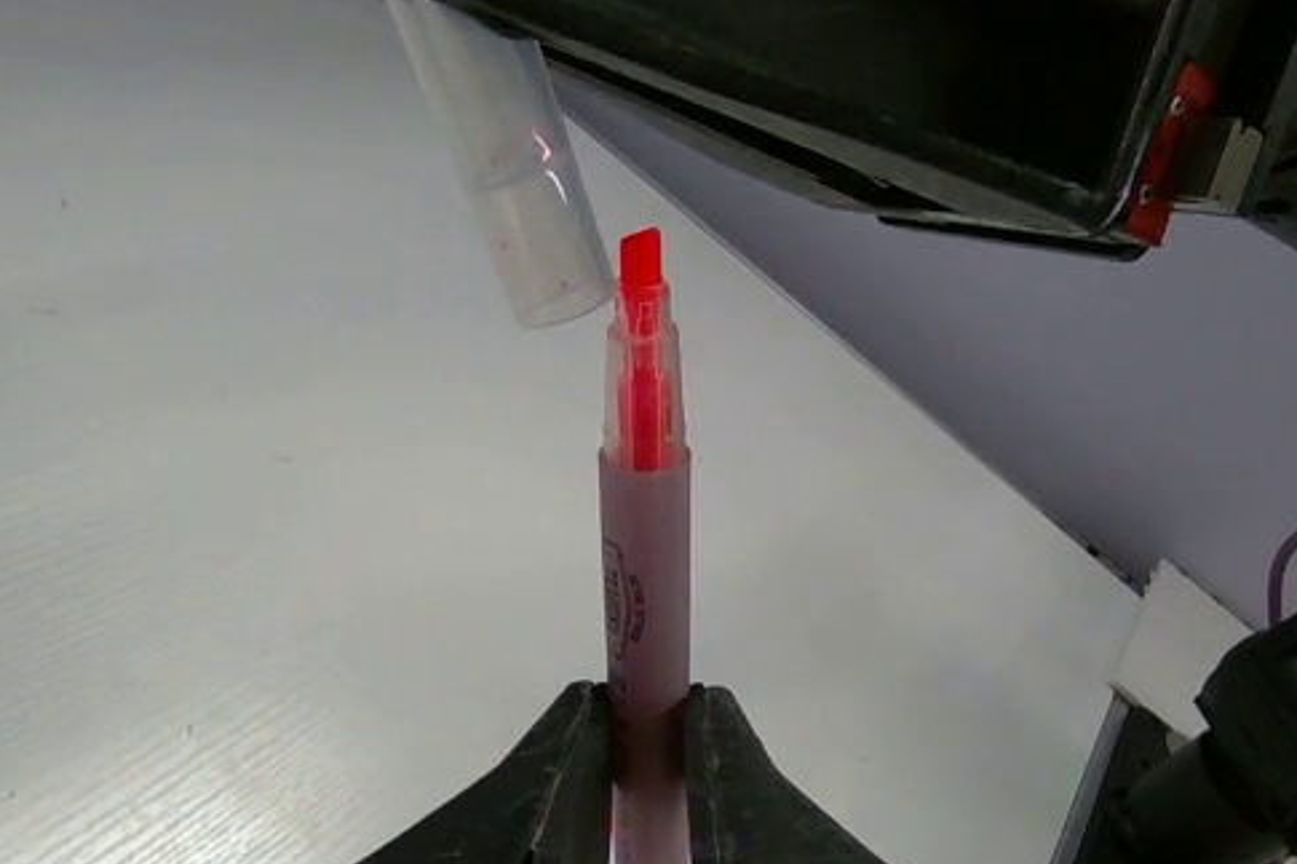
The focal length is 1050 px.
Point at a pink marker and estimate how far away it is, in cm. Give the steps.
Pixel: (643, 461)
Edges: (605, 581), (688, 581)
Size in pixels = 688 − 605 = 83 px
Actual size ≈ 1.0 cm
Distance = focal length × actual size / size in pixels = 1050 × 1.0 / 83 = 12.7 cm
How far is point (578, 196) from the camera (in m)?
0.11
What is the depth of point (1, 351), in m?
0.38
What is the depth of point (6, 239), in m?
0.42
